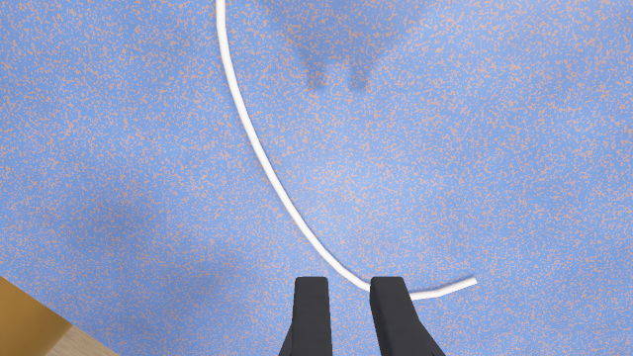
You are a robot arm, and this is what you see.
Q1. Would you say the spot at (x=421, y=128) or the spot at (x=561, y=340) is farther from the camera?
A1. spot at (x=561, y=340)

Q2. Could you tell me how far apart the spot at (x=561, y=340) and the spot at (x=387, y=25) really are in m?
A2. 0.239

Q3. How far does the camera sit from the spot at (x=574, y=110) in m?
A3. 0.179

Q4. Work out which of the spot at (x=34, y=217) and the spot at (x=387, y=25) is closer to the camera.
A4. spot at (x=387, y=25)

